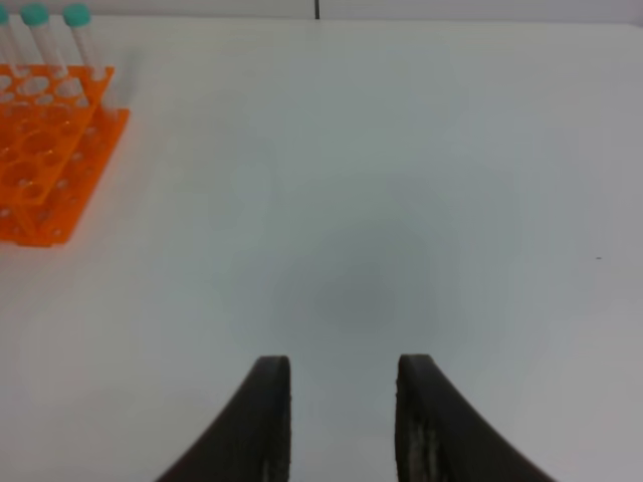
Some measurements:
[request] Please estimate how far the bare white table near (402, 201) lies from the rack near (46, 142).
[reply] The direct distance between the bare white table near (402, 201) and the rack near (46, 142) works out to 26.8 cm.
[request] How far back from the lens is the rack near (46, 142)?
[reply] The depth of the rack near (46, 142) is 45.0 cm.
[request] Of the bare white table near (402, 201) and the spot at pixel (474, 447), which one is farther from the camera?
[reply] Comparing how far the spot at pixel (474, 447) and the bare white table near (402, 201) are from the camera, the farther is the bare white table near (402, 201).
[request] camera to the spot at pixel (620, 124) distance pls
[reply] Seen from the camera, the spot at pixel (620, 124) lies at a depth of 51.2 cm.
